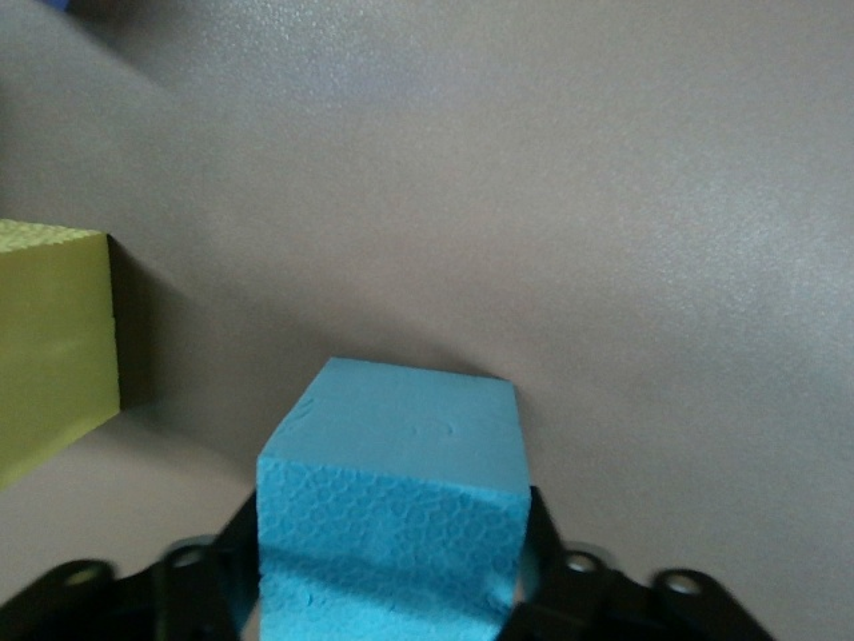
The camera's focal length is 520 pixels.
> If a push sent the yellow block near x=46, y=341 sliding away from the light blue block near x=390, y=513, which direction would it head from the camera's viewpoint, right or left?
left
> To bring the light blue block near x=390, y=513 toward the yellow block near x=46, y=341, should the gripper drag it leftward in the image?
yes
